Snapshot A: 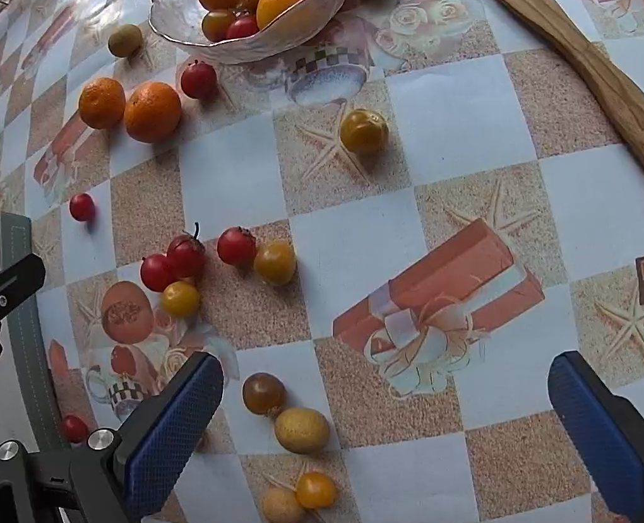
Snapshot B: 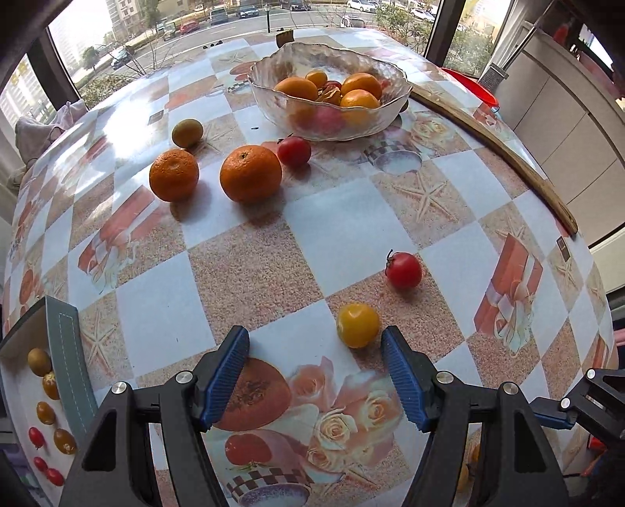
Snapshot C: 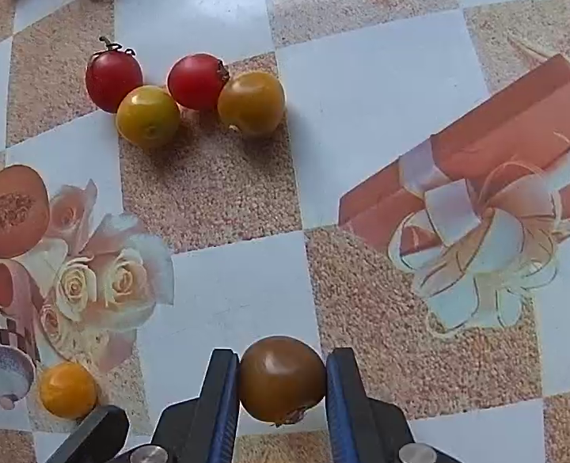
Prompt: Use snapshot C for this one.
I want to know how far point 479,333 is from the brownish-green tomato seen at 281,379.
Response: about 2.5 inches

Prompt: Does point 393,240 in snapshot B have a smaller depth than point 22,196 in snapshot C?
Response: yep

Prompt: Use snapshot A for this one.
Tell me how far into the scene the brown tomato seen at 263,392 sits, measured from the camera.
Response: about 7.4 inches

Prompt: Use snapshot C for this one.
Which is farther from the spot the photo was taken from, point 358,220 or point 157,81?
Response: point 157,81

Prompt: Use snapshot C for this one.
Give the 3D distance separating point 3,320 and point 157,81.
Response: about 4.9 inches

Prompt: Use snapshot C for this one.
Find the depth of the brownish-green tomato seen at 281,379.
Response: about 4.4 inches

